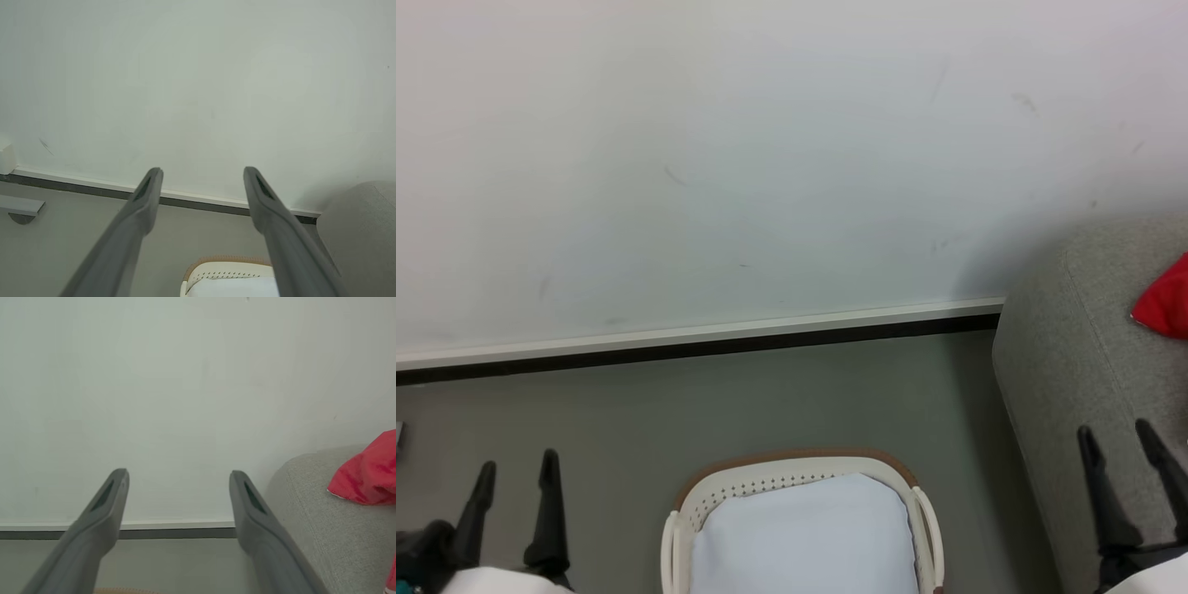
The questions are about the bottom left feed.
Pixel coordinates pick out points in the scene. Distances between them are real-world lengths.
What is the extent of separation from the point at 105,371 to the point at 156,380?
0.114 meters

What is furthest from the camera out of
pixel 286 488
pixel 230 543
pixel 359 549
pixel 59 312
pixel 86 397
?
pixel 230 543

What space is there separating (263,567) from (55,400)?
647 millimetres

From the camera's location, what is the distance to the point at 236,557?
0.681 m

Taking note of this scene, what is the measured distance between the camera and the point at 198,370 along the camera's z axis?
21.47 inches

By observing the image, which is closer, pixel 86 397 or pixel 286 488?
pixel 286 488

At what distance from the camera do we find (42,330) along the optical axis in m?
0.523

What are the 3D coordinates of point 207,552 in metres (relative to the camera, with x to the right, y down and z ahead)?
(0.025, 0.301, 0.703)

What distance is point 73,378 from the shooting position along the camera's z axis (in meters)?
0.566

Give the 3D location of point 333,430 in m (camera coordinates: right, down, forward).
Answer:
(0.299, -0.031, 0.586)

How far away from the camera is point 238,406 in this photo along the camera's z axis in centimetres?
57.5

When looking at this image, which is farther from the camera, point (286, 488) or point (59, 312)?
point (59, 312)

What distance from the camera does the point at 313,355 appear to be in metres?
0.522

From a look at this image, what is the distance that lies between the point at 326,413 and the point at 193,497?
37.7cm

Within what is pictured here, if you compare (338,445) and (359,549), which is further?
(338,445)

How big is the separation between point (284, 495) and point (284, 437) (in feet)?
0.709

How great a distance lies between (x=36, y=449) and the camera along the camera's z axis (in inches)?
25.62

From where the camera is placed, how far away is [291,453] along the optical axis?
2.024 feet

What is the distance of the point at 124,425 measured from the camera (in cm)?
60.8

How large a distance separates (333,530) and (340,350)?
0.369 meters

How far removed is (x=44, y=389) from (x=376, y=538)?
0.671 m

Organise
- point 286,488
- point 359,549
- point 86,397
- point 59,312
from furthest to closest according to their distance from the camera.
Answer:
point 86,397, point 59,312, point 286,488, point 359,549

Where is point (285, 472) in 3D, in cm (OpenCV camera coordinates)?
(15.2, 4.7, 45.9)
